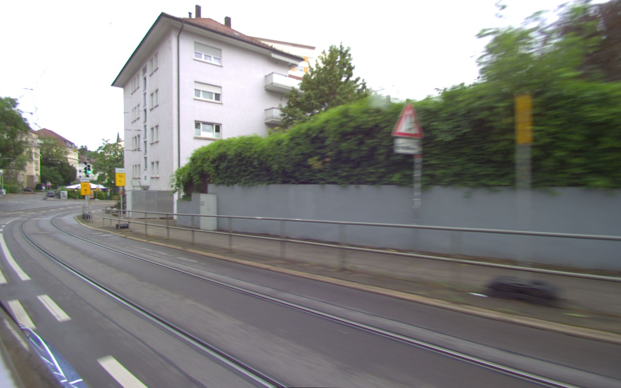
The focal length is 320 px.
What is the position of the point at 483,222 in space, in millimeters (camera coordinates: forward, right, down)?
(6526, 3584, 591)

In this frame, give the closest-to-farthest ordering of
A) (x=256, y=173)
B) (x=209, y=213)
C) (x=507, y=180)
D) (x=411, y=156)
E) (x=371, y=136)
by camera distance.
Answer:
1. (x=507, y=180)
2. (x=411, y=156)
3. (x=371, y=136)
4. (x=256, y=173)
5. (x=209, y=213)

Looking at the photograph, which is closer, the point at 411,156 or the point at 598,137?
the point at 598,137

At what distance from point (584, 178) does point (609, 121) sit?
36.8 inches

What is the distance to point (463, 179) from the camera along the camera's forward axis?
267 inches

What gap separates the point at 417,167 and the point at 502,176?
162 cm

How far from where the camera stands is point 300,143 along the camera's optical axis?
9.68 m

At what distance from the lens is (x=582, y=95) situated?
542 centimetres

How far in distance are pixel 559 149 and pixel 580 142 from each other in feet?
0.98

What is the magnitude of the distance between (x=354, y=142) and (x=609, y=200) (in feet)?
16.7

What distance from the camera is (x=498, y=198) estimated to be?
20.9ft

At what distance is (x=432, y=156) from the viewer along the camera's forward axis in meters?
7.16

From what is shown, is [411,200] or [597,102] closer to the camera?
[597,102]

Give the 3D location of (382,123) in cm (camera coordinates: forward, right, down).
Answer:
(803, 190, -167)

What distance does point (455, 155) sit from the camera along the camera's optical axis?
22.6 ft

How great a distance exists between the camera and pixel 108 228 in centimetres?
1773

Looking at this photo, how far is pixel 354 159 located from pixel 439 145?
2.14m

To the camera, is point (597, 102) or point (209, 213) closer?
point (597, 102)

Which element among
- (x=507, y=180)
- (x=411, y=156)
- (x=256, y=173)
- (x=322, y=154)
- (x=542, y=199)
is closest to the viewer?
(x=542, y=199)

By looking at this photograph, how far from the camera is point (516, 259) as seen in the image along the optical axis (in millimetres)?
6155

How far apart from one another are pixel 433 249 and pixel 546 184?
2449mm

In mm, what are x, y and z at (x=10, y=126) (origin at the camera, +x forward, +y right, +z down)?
(44466, -40674, -8865)

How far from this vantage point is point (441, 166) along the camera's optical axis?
23.1 feet
